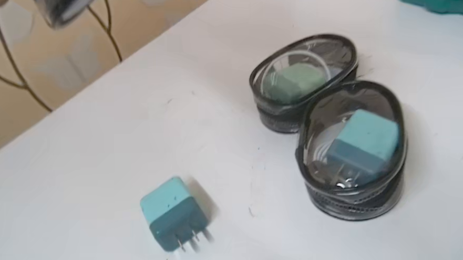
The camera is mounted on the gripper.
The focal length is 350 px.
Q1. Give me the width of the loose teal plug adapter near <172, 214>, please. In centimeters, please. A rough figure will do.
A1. Approximately 4 cm.

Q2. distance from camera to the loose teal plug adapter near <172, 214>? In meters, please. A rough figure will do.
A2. It's 0.27 m away.

